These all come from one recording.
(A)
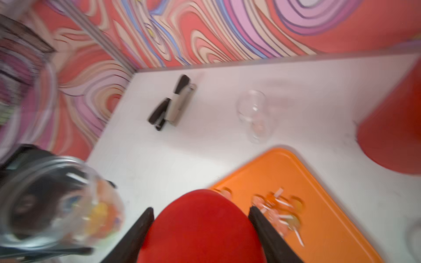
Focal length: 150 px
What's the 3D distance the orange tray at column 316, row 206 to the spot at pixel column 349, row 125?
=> 15.9 centimeters
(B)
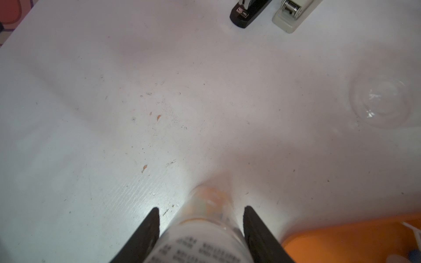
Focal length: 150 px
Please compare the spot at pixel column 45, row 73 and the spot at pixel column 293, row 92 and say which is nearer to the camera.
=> The spot at pixel column 293, row 92
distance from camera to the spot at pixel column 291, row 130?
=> 17.5 centimeters
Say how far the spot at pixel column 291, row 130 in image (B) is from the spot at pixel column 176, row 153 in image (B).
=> 14.1 centimeters
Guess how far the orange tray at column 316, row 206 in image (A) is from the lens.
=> 25.3 centimeters
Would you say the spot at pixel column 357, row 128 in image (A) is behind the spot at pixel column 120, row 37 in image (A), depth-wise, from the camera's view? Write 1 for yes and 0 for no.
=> 0
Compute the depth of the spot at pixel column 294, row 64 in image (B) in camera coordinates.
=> 18.7 centimeters
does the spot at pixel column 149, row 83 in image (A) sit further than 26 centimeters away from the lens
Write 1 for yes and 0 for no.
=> 1
